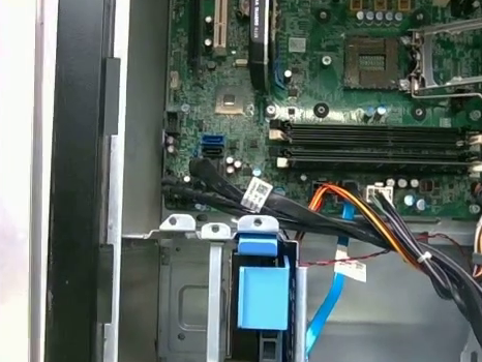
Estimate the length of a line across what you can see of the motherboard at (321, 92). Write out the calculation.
True size ≈ 24.0 cm
Edges: (167, 89), (481, 97)
Size in pixels = √((481 - 167)² + (97 - 89)²) = 314 px
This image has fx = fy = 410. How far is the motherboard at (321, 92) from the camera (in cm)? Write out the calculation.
Distance from the camera = focal length × true size / size in pixels = 410 × 24.0 / 314 = 31.3 cm
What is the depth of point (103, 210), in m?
0.16
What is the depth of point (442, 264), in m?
0.26
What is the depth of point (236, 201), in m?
0.26
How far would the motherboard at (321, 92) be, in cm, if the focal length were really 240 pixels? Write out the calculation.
Distance from the camera = focal length × true size / size in pixels = 240 × 24.0 / 314 = 18.3 cm
